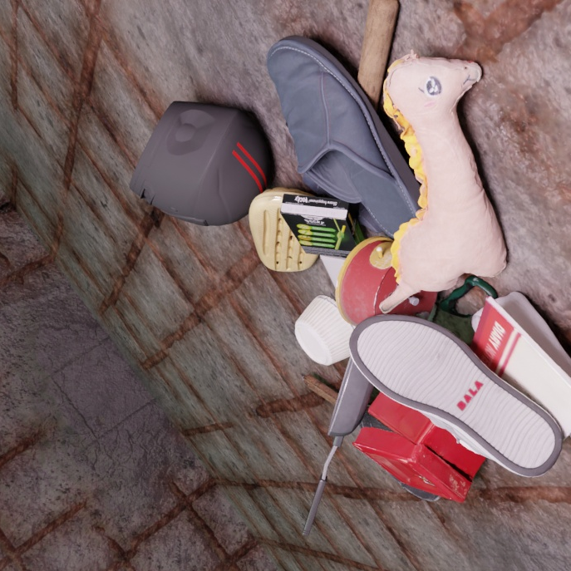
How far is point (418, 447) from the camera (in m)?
1.044
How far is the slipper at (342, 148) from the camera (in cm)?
84.0
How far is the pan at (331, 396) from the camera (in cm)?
134.4
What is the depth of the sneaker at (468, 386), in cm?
86.7
